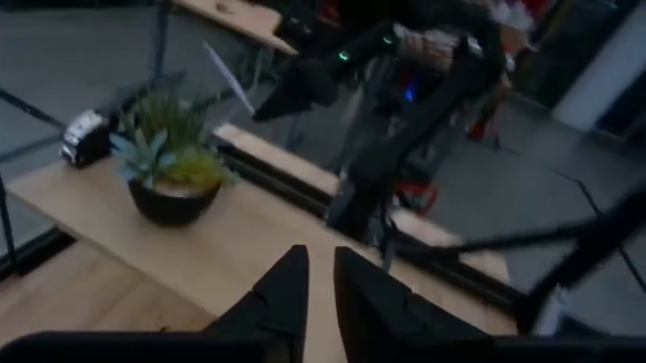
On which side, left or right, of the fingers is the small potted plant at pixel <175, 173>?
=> left
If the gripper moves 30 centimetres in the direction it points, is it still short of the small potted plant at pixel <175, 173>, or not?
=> no
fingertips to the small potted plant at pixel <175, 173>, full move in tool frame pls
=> left by 12.6 centimetres, down by 3.7 centimetres, forward by 24.5 centimetres
